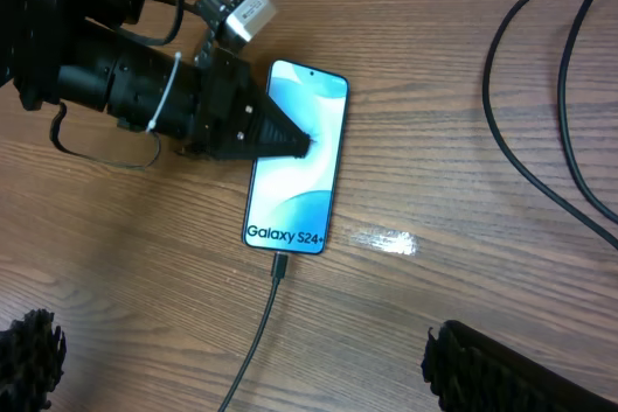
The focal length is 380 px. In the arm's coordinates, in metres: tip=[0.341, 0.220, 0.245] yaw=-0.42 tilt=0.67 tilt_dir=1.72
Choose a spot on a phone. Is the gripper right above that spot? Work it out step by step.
Phone: pixel (292, 190)
Spot straight below the gripper: (370, 274)
Error right in the image ≈ -0.058 m
Error up in the image ≈ 0.071 m
Image right, in the arm's axes = (cos(yaw), sin(yaw)) = (cos(-0.42), sin(-0.42)) = (0.913, -0.408)
Image up, in the arm's axes = (-sin(yaw), cos(yaw)) = (0.408, 0.913)
Move = error right · image right + error up · image up = -0.058 · (0.913, -0.408) + 0.071 · (0.408, 0.913) = (-0.024, 0.088) m
Target = tip + move = (0.341, 0.220) + (-0.024, 0.088) = (0.317, 0.308) m
Length of the move = √((-0.024)² + 0.088²) = 0.091 m
Lined up (within 0.02 m)? 0.091 ≥ 0.02, so no
